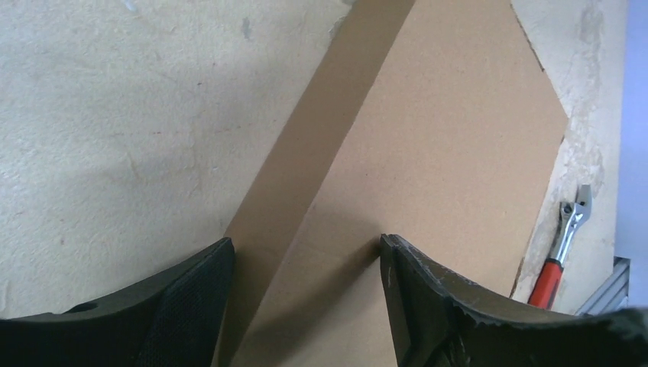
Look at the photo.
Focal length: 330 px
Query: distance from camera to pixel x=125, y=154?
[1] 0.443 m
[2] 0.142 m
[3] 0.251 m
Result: [2]
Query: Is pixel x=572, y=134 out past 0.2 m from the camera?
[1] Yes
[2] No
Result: [1]
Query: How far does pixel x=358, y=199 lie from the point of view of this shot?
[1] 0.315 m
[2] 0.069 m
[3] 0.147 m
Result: [3]
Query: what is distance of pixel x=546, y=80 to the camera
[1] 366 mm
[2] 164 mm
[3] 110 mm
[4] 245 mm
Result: [4]
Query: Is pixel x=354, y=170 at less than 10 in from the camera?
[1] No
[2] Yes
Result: [2]
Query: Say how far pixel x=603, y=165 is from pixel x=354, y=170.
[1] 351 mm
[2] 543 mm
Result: [2]
